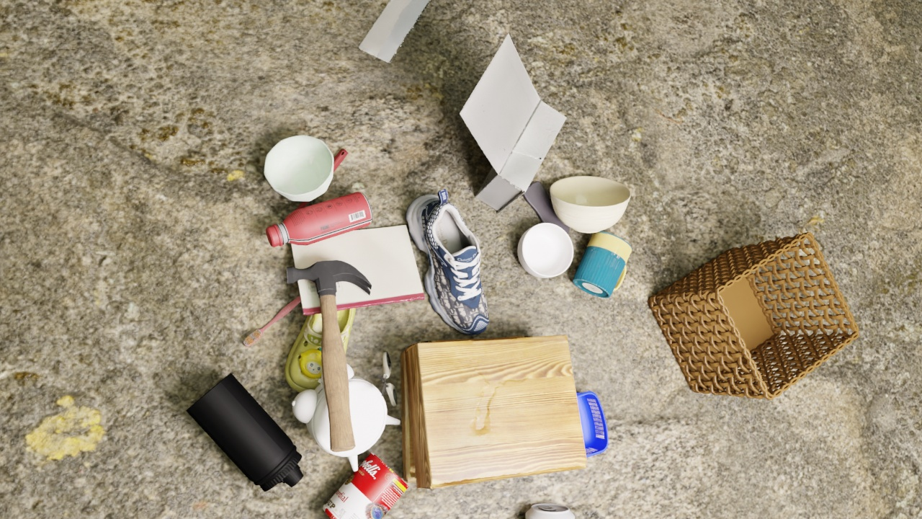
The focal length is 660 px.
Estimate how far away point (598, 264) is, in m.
1.245
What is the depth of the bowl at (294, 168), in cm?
112.8
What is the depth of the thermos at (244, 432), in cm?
104.7
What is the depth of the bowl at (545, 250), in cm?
126.0
